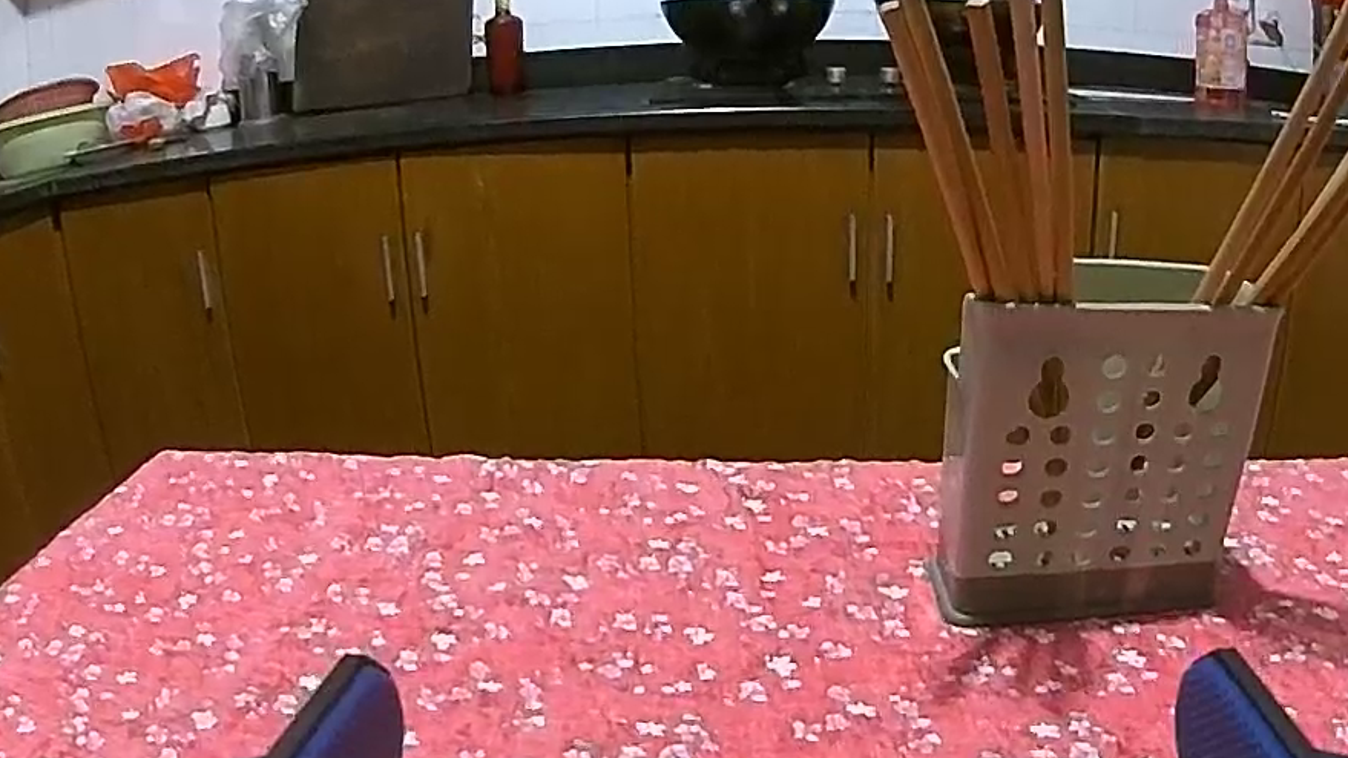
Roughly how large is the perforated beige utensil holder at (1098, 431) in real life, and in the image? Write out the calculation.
Physical span ~ 15.6 cm
Opposite edges: (1093, 616), (1119, 261)
Apparent span = sqrt((1119 - 1093)**2 + (616 - 261)**2) = 356 px
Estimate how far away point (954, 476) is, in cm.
39.1
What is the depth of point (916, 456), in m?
1.644
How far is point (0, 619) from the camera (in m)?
0.345
